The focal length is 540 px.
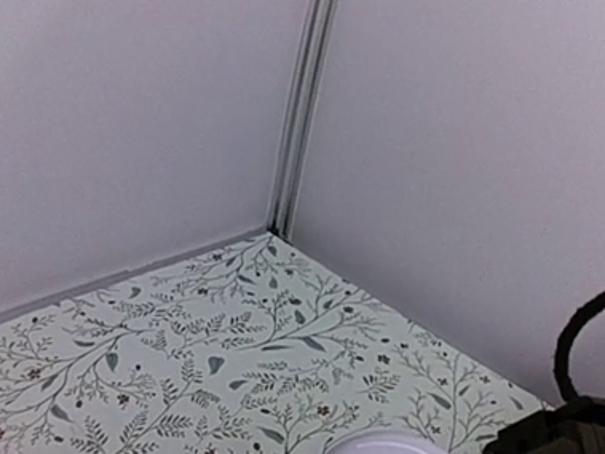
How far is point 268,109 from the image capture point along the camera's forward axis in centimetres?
82.7

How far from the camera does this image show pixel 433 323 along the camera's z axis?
79.3 centimetres

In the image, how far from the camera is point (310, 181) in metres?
0.904

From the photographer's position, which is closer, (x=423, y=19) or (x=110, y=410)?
(x=110, y=410)

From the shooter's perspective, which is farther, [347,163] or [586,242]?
[347,163]

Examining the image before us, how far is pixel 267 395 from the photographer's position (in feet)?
1.876

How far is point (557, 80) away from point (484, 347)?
38.6cm

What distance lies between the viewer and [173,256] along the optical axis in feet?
2.582

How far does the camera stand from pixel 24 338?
0.574 metres

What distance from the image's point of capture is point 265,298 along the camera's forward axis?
28.98 inches

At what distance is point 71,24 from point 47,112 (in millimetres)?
100

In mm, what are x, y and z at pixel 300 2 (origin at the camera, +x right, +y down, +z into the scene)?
(-8, -336, 773)

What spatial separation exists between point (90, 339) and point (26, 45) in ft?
1.093

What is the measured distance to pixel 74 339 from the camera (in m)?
0.591

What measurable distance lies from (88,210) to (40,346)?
0.183 meters

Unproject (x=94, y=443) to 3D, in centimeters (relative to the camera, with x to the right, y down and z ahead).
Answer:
(-20.3, 20.2, 46.9)

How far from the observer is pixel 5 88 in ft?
1.684

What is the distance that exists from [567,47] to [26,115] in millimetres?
627

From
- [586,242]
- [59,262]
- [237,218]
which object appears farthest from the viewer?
[237,218]

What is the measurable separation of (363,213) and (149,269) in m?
0.334

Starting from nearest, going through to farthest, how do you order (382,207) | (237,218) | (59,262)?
1. (59,262)
2. (382,207)
3. (237,218)

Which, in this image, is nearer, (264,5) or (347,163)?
(264,5)

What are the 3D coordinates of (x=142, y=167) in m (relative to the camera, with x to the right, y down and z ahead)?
(-0.212, -0.079, 0.701)
